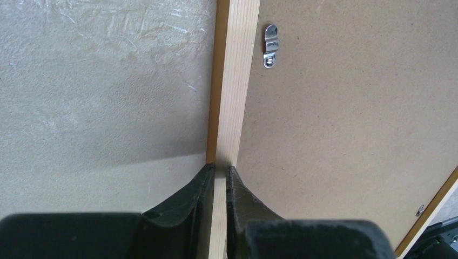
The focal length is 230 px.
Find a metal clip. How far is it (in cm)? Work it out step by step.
Position in the image: (272, 41)
Edge pixels: (270, 67), (272, 24)
Apparent span = sqrt((272 - 270)^2 + (67 - 24)^2) = 43 px
True span ≈ 2.3 cm
Depth = focal length * true span / apparent span = 230 * 2.3 / 43 = 12.3 cm
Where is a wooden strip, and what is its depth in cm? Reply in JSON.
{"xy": [415, 230], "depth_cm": 34.3}
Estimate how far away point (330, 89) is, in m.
0.160
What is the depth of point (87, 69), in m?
0.114
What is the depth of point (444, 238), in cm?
43.1
